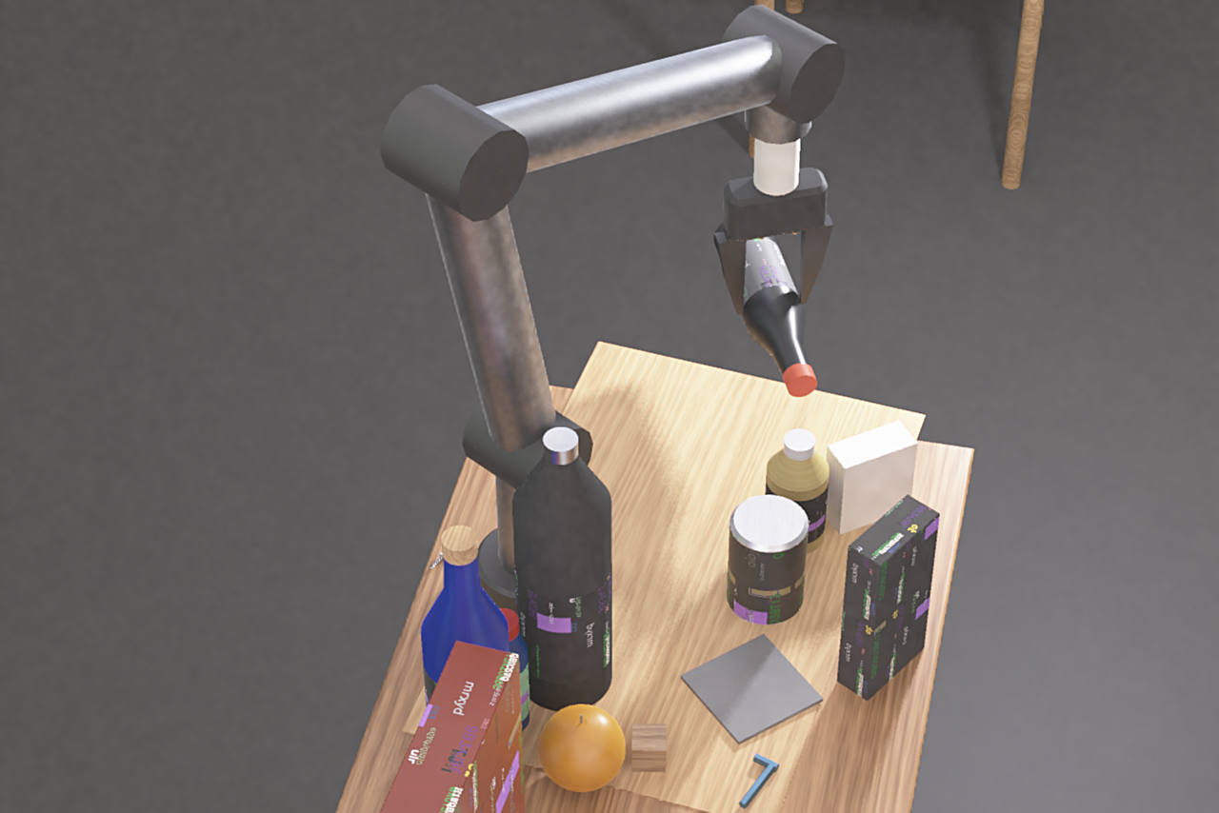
<question>Estimate the distance from the camera to the tile near (751, 688). No need to be exact.</question>
<answer>2.5 metres</answer>
<question>What distance is the surface at (830, 383) from the camera at? No need to be exact.</question>
<answer>3.7 metres</answer>
<question>From this vantage point, how far off is the bottle near (564, 576)? No need to be exact.</question>
<answer>2.4 metres</answer>
